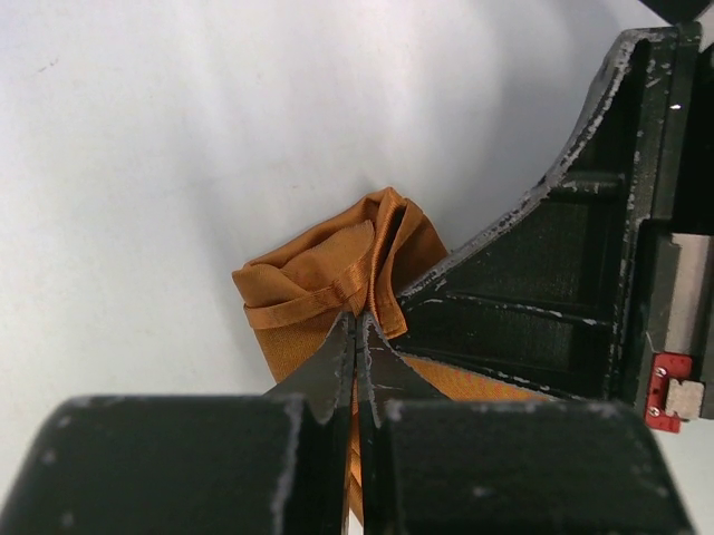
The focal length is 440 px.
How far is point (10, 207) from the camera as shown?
17.7cm

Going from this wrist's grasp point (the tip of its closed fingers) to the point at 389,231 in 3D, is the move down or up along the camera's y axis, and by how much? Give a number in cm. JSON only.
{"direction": "up", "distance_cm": 3.3}

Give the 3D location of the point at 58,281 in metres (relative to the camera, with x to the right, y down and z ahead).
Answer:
(-0.126, 0.004, 0.179)

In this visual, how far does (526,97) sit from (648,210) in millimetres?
99

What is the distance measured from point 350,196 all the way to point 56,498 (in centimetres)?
16.5

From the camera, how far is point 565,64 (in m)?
0.191

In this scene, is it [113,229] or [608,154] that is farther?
[113,229]

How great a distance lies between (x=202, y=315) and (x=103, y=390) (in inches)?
2.04

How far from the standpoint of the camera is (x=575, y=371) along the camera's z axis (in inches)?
5.10

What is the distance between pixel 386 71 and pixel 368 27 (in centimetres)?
2.0

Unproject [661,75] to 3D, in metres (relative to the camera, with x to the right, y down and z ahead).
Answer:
(0.076, -0.049, 0.109)

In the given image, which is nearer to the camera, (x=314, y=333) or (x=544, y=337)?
(x=544, y=337)

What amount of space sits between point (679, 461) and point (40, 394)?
28.3 cm

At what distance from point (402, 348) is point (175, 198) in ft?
0.368

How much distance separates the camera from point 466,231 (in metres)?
0.190

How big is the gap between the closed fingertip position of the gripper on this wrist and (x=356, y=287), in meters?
0.015

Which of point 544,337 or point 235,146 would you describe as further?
point 235,146

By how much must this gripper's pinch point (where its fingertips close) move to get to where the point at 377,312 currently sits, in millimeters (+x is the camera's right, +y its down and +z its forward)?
(8, -3, 8)

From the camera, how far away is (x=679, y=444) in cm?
19.7

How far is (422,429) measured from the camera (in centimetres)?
3.3

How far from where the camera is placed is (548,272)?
0.132 metres

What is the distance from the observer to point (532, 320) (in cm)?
13.5

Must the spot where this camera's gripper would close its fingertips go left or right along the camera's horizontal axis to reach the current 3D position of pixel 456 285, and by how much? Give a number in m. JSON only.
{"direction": "right", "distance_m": 0.034}

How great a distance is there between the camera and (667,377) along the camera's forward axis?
4.27 inches

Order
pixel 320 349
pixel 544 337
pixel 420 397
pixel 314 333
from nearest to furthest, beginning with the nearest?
pixel 420 397 → pixel 320 349 → pixel 544 337 → pixel 314 333

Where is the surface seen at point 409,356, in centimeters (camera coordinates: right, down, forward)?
(1.8, 3.0, 15.6)

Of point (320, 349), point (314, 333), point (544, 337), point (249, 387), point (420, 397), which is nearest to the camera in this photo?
point (420, 397)
